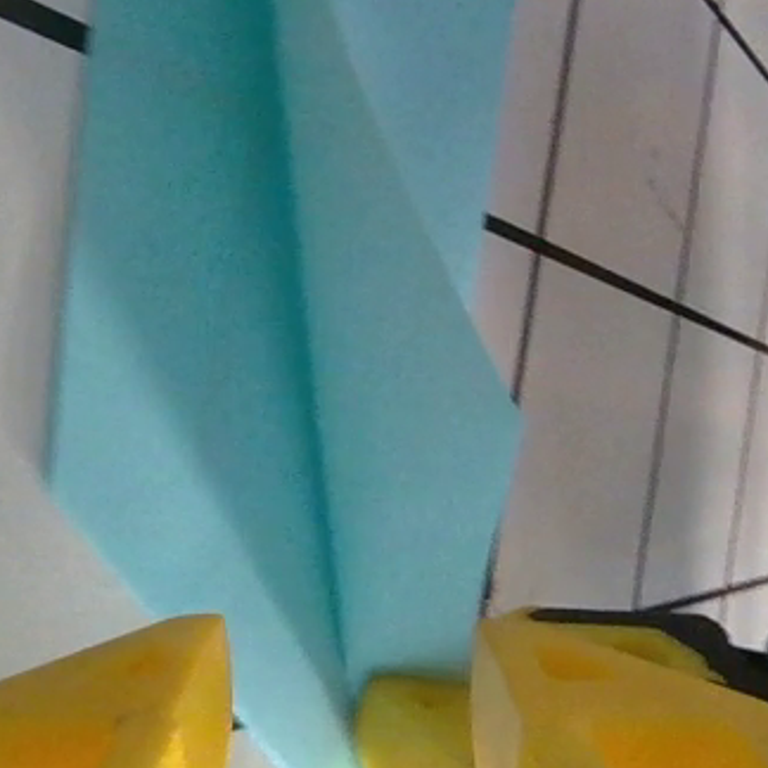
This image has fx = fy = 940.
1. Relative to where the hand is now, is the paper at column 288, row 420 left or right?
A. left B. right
A.
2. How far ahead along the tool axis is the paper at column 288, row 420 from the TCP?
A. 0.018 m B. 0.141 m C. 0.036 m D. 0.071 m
D.
